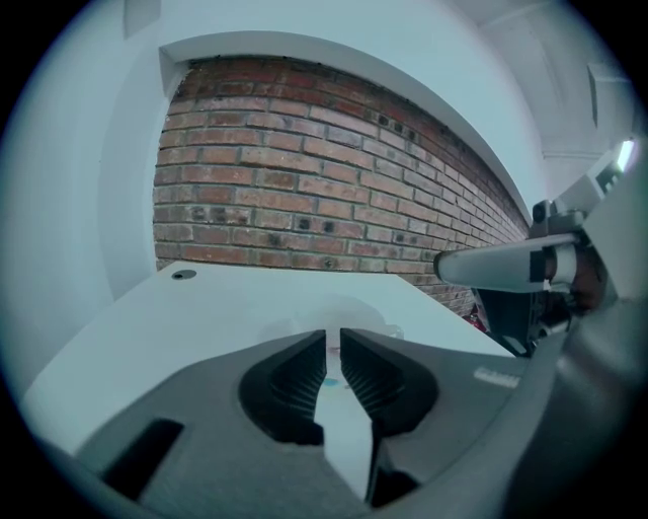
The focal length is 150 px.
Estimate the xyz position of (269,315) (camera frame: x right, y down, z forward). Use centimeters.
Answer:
(-10.5, 10.6, 26.5)

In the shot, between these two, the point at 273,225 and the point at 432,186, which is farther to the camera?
the point at 432,186

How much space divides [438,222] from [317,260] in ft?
1.873

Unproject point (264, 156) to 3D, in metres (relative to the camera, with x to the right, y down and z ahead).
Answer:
(-0.173, -0.289, 0.367)

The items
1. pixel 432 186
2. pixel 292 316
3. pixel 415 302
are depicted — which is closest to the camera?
pixel 292 316

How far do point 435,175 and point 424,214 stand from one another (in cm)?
18.1

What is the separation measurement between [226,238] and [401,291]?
0.556 meters

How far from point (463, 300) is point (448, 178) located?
863 mm

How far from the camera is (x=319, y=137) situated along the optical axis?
15.21 inches

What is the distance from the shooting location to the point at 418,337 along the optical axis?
25.1 cm

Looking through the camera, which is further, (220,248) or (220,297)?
(220,248)

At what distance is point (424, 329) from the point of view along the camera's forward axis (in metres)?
0.270

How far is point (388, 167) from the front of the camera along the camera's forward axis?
0.464m

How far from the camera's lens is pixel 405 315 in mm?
317

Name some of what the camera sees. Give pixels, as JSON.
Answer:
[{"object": "cup", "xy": [396, 331]}]

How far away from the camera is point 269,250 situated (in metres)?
0.450

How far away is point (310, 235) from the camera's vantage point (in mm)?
469

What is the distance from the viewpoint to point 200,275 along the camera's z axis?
0.339 meters
